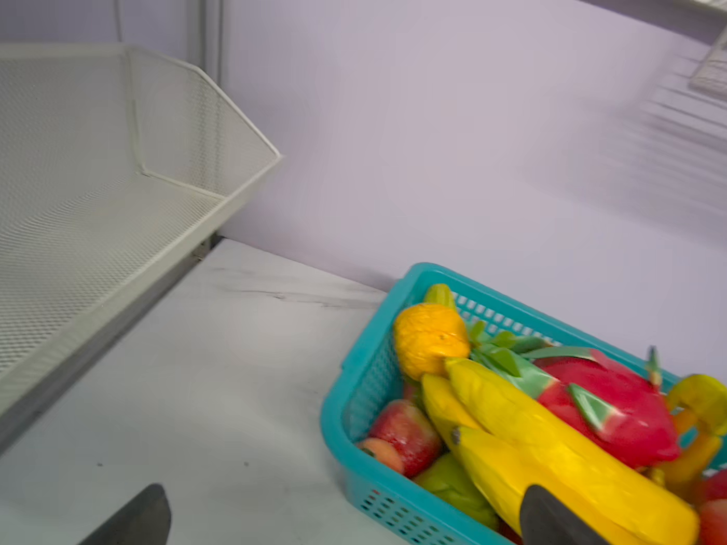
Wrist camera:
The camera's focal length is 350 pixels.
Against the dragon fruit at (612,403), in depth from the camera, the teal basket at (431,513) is closer.
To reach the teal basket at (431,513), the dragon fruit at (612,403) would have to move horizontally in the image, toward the left.
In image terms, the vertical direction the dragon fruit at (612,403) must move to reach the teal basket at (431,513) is down.
